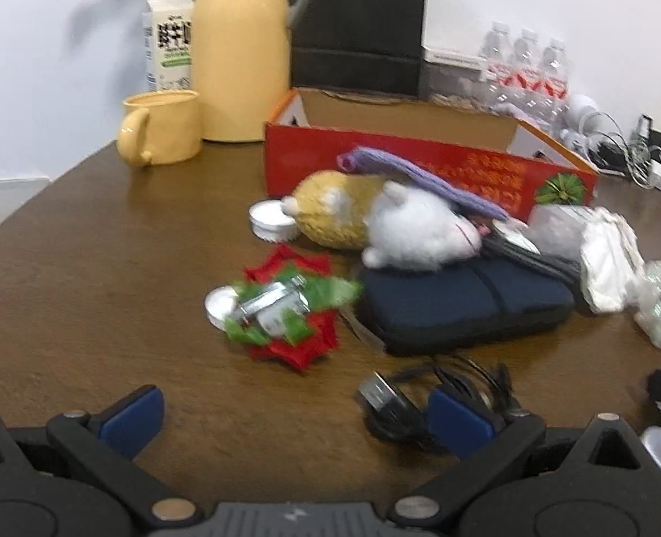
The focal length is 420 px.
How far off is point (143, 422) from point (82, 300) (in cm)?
16.3

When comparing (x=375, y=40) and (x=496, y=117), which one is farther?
(x=375, y=40)

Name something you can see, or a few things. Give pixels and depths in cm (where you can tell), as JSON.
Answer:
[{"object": "red-and-green bow", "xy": [289, 304], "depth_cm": 19.4}, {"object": "coiled black USB cable", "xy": [389, 404]}, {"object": "plush toy", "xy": [389, 226], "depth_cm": 21.9}, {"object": "dark blue case", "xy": [461, 304], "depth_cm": 22.0}, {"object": "yellow thermos jug", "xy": [241, 54], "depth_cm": 47.1}]

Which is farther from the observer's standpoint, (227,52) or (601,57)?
(601,57)

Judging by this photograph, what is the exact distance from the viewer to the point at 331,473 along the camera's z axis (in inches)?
6.26

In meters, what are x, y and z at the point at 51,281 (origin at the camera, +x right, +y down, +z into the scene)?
(-0.200, 0.007, 0.250)

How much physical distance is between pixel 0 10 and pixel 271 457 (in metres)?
1.098

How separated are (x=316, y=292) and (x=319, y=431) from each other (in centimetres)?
6.4

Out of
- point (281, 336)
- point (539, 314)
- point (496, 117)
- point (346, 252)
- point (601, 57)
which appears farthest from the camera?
point (601, 57)

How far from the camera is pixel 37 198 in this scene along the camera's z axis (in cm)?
37.1

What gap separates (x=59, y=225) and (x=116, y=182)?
0.102m

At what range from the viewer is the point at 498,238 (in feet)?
0.874

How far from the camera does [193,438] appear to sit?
16.5 cm

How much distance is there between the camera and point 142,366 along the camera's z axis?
0.198m

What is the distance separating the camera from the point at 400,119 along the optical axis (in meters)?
0.549

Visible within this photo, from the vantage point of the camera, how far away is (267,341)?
0.202 m

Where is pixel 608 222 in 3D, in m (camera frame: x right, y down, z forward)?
(0.223, -0.039, 0.277)

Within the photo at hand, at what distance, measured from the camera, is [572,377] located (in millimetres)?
214
